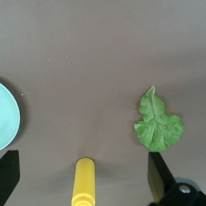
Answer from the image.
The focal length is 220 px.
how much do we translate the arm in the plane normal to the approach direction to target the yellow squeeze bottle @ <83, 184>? left: 0.9 in, down: 8.0 in
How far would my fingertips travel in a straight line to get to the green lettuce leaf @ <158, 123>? 16.4 in
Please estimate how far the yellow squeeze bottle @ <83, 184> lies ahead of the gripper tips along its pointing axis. 11.0 in
